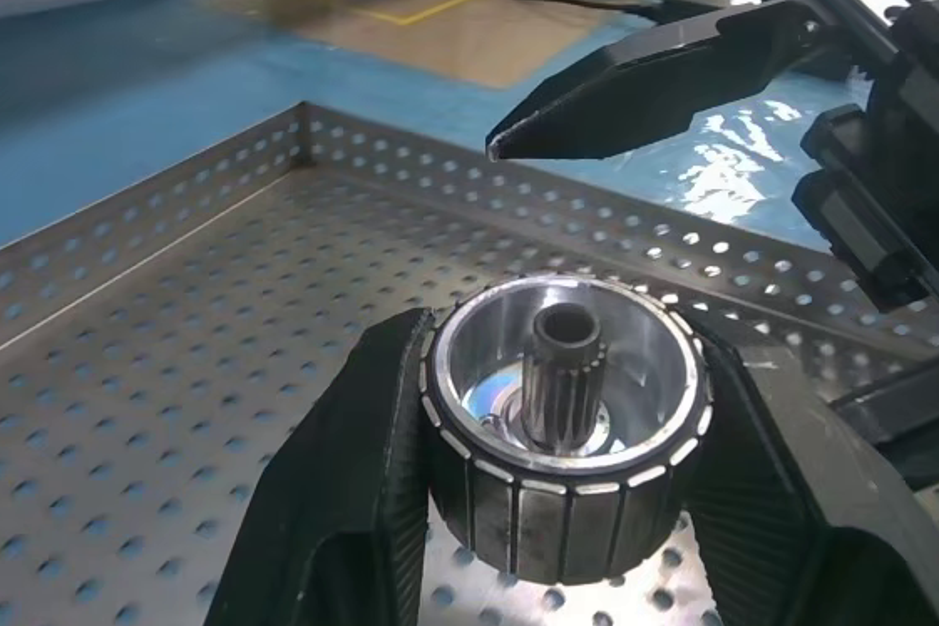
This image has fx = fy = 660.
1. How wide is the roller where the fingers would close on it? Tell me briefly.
About 32 millimetres across.
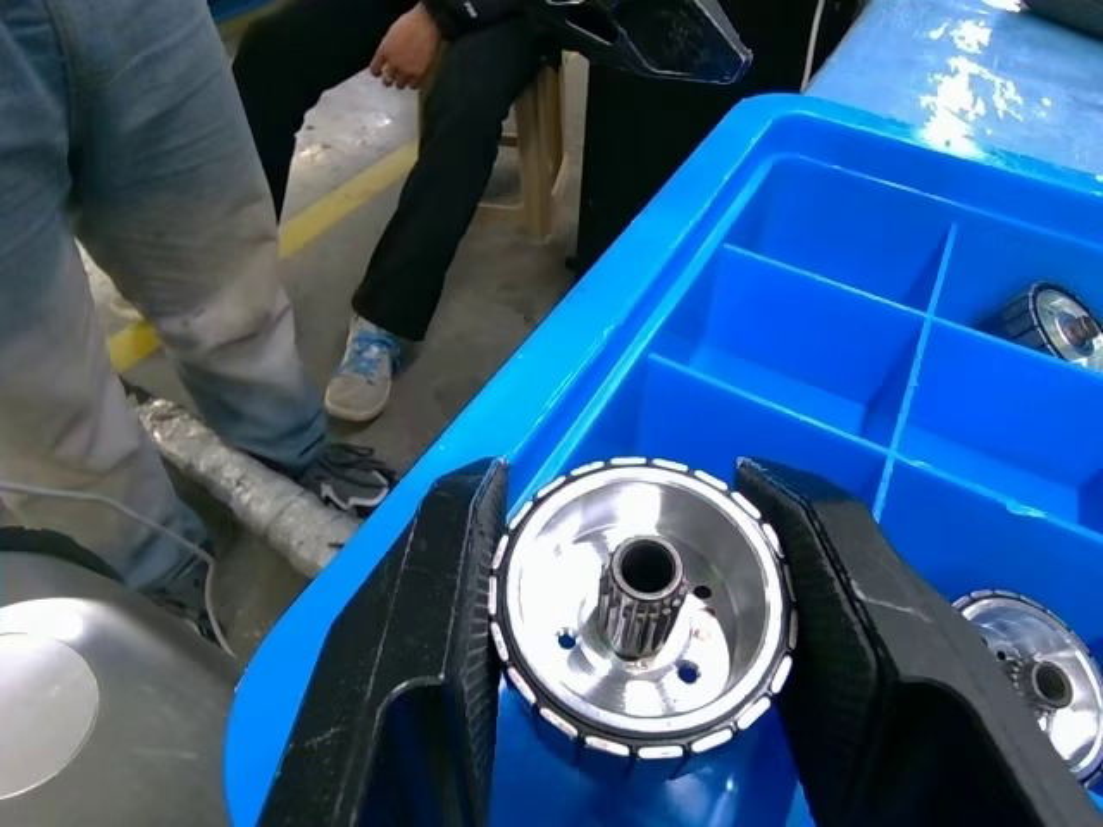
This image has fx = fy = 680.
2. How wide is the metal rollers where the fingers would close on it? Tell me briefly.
About 35 millimetres across.
